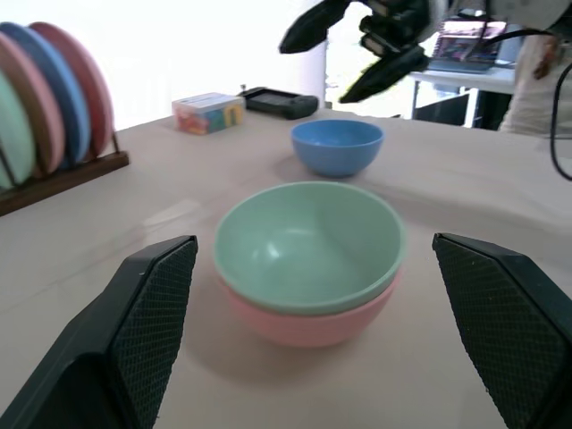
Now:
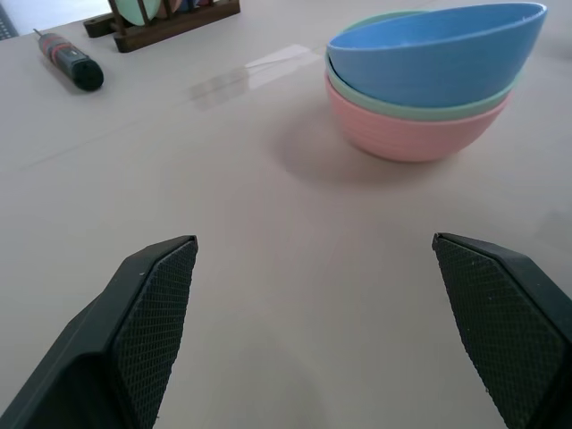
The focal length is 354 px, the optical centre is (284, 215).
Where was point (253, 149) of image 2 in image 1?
hidden
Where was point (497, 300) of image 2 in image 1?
on the gripper
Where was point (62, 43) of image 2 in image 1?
out of view
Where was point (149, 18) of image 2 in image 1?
[21, 181]
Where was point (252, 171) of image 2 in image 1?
hidden
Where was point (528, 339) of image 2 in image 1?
on the gripper
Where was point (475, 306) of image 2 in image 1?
on the gripper
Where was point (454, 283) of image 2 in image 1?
on the gripper
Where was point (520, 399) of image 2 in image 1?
on the gripper
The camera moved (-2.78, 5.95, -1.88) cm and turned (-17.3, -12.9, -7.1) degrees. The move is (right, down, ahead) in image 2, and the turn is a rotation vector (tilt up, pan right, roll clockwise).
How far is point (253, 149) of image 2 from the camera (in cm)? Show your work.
Match in image 1: hidden, so can't triangulate
Estimated depth ≈ 30.8 cm
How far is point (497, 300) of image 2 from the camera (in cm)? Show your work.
Match in image 1: it moves with the camera, so can't triangulate
Estimated depth ≈ 7.2 cm
